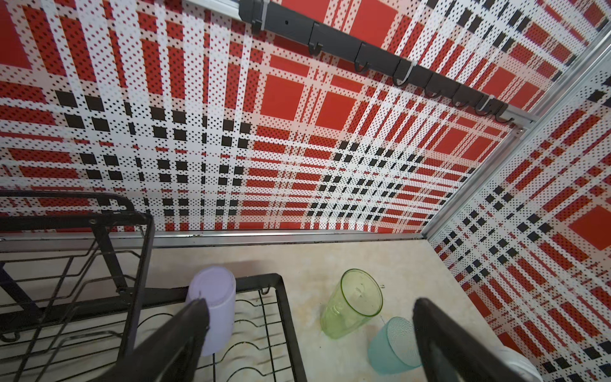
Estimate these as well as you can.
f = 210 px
To get my fingers lined up with the teal tumbler, which way and how far do I move sideways in cm? Don't use digits. fifteen centimetres right
How far ahead of the fingertips, along the gripper's axis, is the teal tumbler in cm? Don't use digits. fifteen centimetres
How much farther forward along the gripper's axis is the black dish rack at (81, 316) than the fingertips in cm? Don't use digits. fifteen centimetres
alignment move for the black dish rack in cm? Don't use digits. thirty-four centimetres left, twenty-two centimetres down
